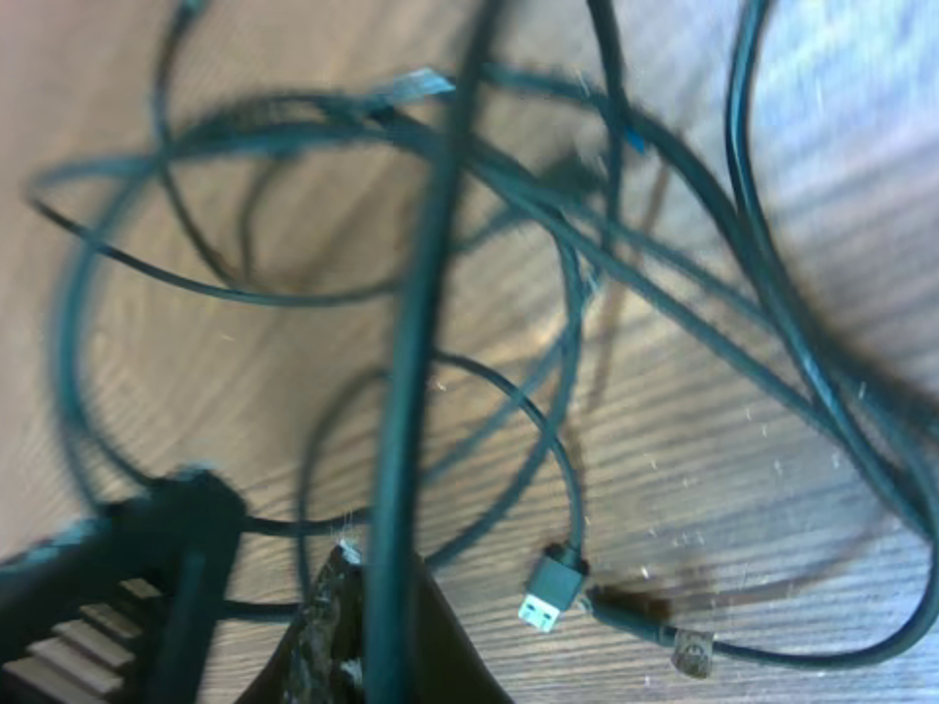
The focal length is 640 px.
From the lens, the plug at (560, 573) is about 21 centimeters away.
